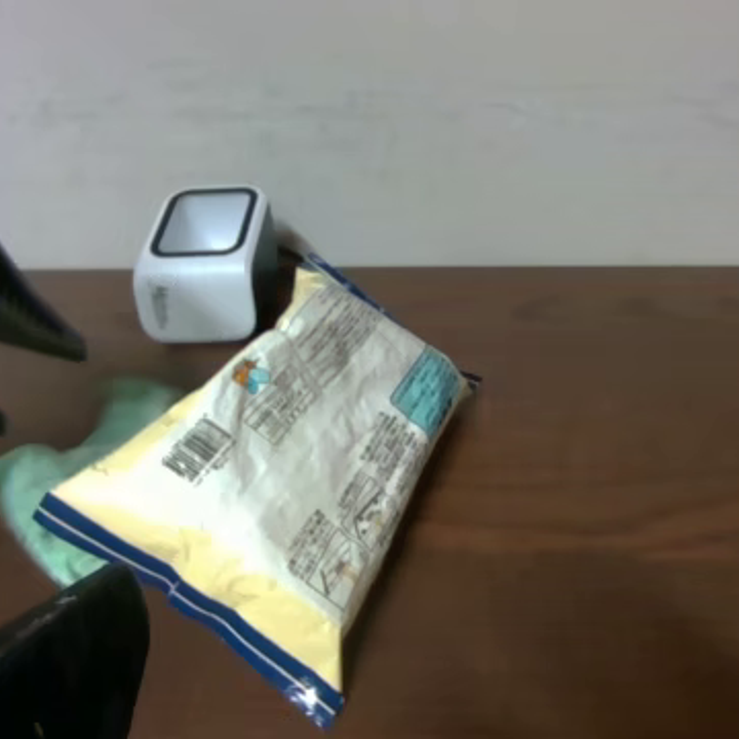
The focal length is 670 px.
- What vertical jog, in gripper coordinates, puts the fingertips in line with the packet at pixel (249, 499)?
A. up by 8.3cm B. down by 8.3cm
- B
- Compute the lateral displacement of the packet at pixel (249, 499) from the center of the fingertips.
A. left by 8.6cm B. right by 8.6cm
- A
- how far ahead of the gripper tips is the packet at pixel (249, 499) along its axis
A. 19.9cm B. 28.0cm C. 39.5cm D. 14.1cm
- D
